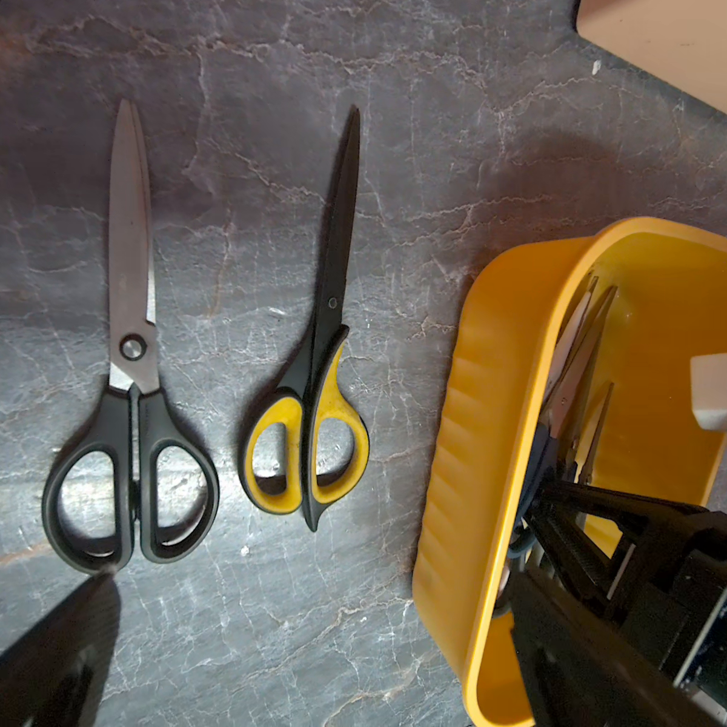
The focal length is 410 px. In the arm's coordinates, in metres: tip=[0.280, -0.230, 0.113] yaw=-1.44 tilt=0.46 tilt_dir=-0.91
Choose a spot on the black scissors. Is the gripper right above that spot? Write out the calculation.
Black scissors: pixel (134, 385)
Where the gripper would land: (226, 426)
Error right in the picture ≈ -0.036 m
Error up in the picture ≈ 0.025 m
Picture right, in the arm's axes = (cos(yaw), sin(yaw)) = (cos(-1.44), sin(-1.44)) = (0.130, -0.991)
Picture up, in the arm's axes = (-sin(yaw), cos(yaw)) = (0.991, 0.130)
Move = error right · picture right + error up · picture up = -0.036 · (0.130, -0.991) + 0.025 · (0.991, 0.130) = (0.020, 0.039) m
Goal = tip + move = (0.280, -0.230) + (0.020, 0.039) = (0.300, -0.191) m
Length of the move = √(0.020² + 0.039²) = 0.044 m
Lined up (within 0.02 m)? 0.044 ≥ 0.02, so no
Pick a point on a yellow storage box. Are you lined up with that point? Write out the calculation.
Yellow storage box: pixel (688, 281)
Where the gripper would land: (226, 426)
Error right in the picture ≈ 0.252 m
Error up in the picture ≈ 0.058 m
Picture right, in the arm's axes = (cos(yaw), sin(yaw)) = (cos(-1.44), sin(-1.44)) = (0.130, -0.991)
Picture up, in the arm's axes = (-sin(yaw), cos(yaw)) = (0.991, 0.130)
Move = error right · picture right + error up · picture up = 0.252 · (0.130, -0.991) + 0.058 · (0.991, 0.130) = (0.090, -0.242) m
Goal = tip + move = (0.280, -0.230) + (0.090, -0.242) = (0.370, -0.472) m
Length of the move = √(0.090² + (-0.242)²) = 0.258 m
Lined up (within 0.02 m)? 0.258 ≥ 0.02, so no
